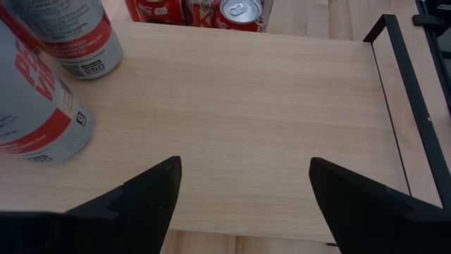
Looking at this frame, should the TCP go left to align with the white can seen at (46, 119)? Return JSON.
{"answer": true}

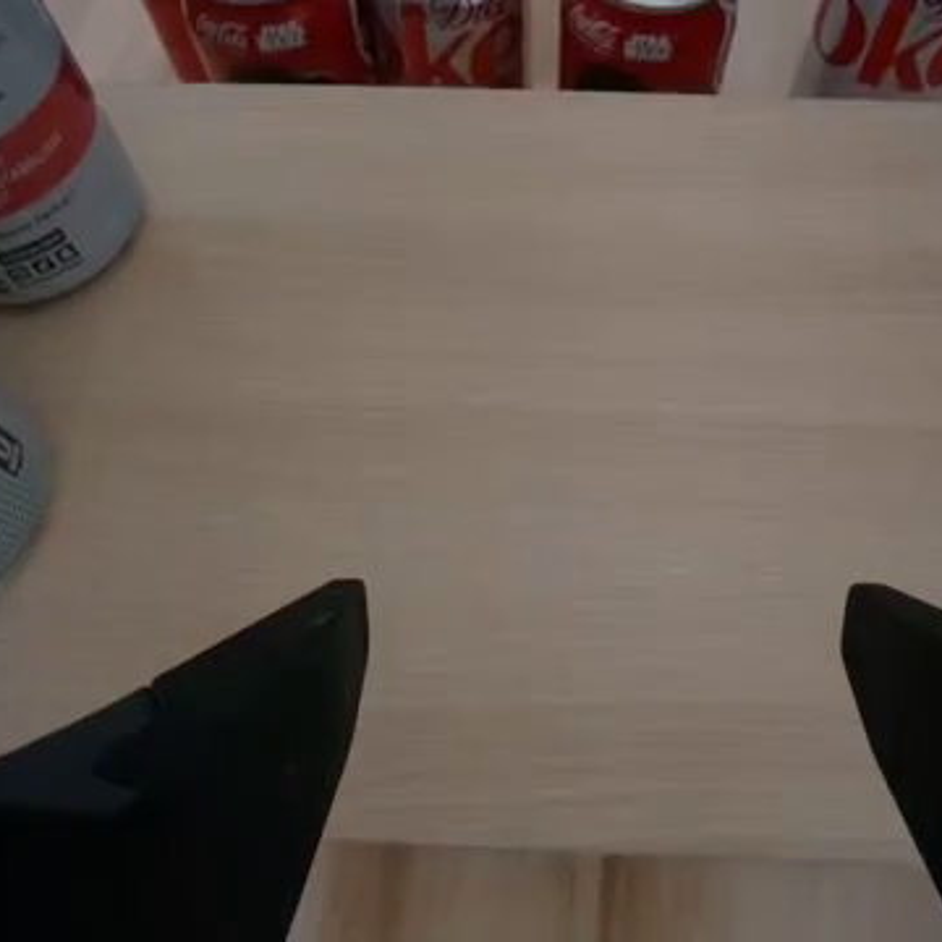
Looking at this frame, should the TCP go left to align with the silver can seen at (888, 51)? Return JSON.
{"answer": false}

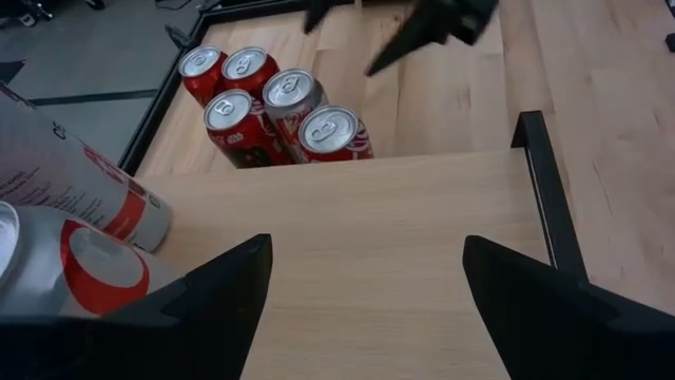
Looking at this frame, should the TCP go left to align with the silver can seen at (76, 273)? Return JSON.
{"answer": true}

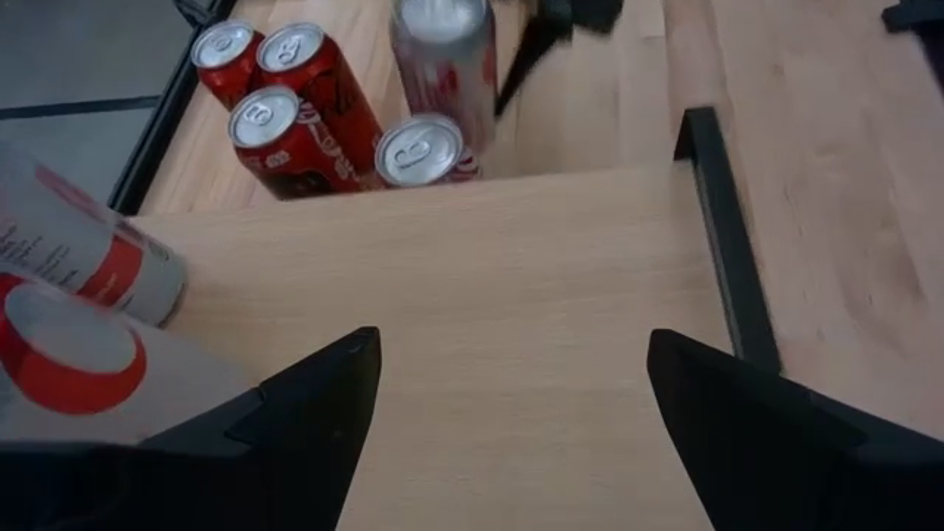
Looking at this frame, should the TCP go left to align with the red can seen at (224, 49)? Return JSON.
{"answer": true}

